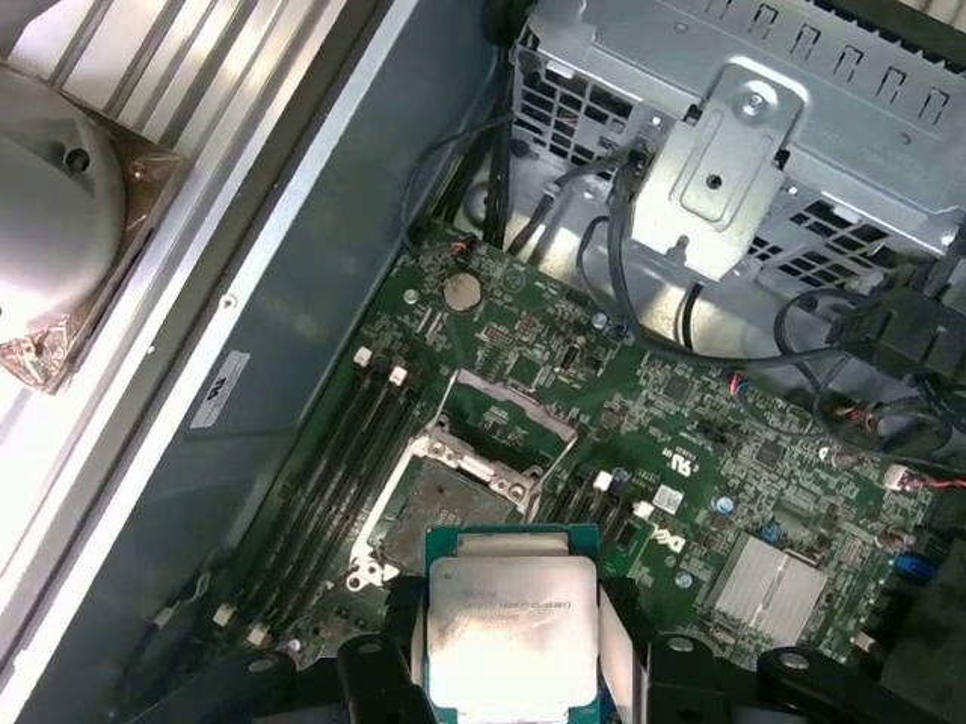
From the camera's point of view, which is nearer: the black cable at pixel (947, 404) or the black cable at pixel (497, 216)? the black cable at pixel (947, 404)
